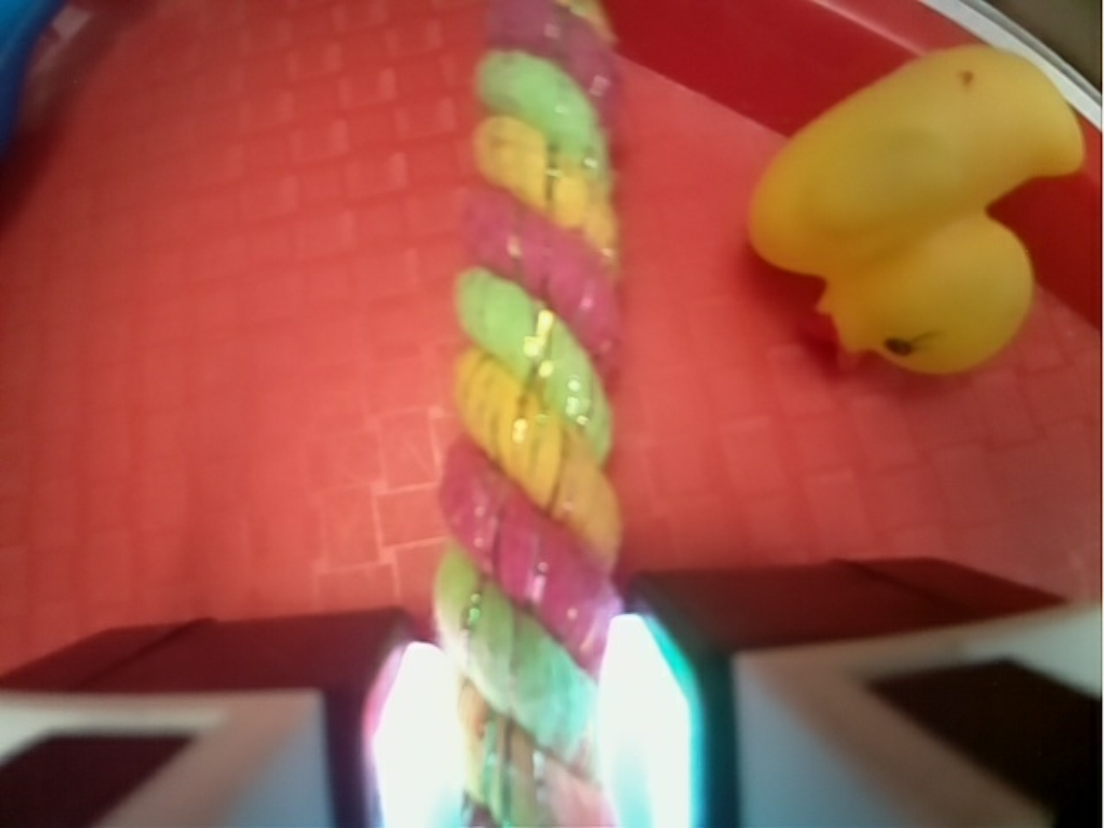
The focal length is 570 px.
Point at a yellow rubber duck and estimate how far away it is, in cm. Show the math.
Pixel: (915, 207)
Opposite edges: (820, 311), (1061, 97)
Size in pixels = √((1061 - 820)² + (311 - 97)²) = 322 px
Physical size ≈ 3.2 cm
Depth = focal length · physical size / size in pixels = 570 · 3.2 / 322 = 5.7 cm
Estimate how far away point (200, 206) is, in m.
0.081
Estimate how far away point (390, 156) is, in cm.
8.0
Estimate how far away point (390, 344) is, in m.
0.075
